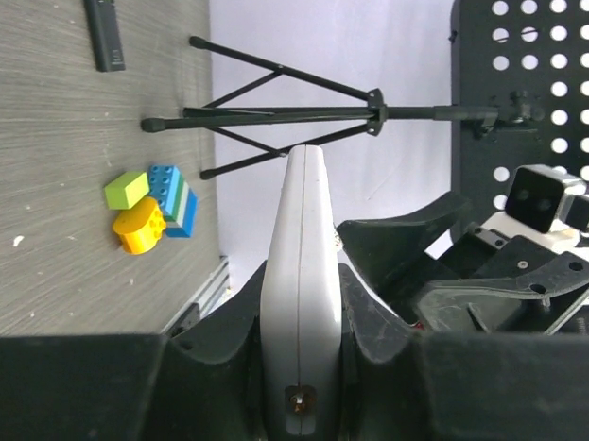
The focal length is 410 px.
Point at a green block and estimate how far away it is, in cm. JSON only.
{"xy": [125, 191], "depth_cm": 42.5}
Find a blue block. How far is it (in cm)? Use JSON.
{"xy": [175, 232], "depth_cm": 57.3}
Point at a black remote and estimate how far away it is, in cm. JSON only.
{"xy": [99, 10], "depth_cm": 39.1}
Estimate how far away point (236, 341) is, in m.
0.08
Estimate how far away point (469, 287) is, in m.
0.21
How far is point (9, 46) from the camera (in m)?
0.30
